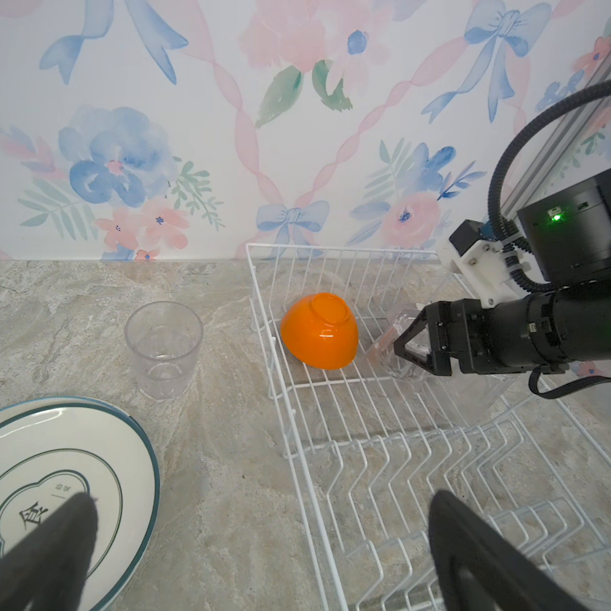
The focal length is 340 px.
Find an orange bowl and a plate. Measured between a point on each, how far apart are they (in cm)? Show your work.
Orange bowl: pixel (319, 329), depth ≈ 45.4 cm
Plate: pixel (54, 448), depth ≈ 32.7 cm
Offset in the image plane ≈ 29.2 cm
Depth offset = 45.4 - 32.7 = 12.7 cm
Straight-line distance = sqrt(offset in the image plane^2 + depth offset^2) = sqrt(29.2^2 + 12.7^2) = 31.8 cm
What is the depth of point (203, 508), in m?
0.348
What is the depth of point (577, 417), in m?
0.544
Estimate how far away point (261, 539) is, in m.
0.340
